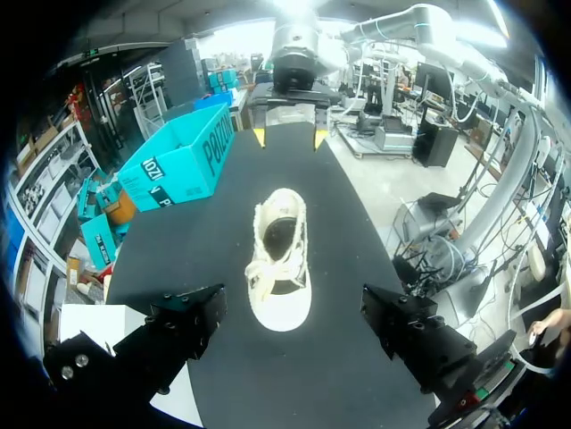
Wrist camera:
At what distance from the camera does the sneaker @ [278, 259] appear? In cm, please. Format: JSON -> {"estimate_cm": 27.0}
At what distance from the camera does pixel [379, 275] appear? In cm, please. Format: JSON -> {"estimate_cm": 30.4}
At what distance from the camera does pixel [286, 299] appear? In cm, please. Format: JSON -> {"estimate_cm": 23.9}
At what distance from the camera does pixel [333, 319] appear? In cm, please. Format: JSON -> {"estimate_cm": 26.3}
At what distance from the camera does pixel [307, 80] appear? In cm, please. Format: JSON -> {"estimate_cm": 24.4}
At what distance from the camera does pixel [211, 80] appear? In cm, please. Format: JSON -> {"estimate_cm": 131.4}
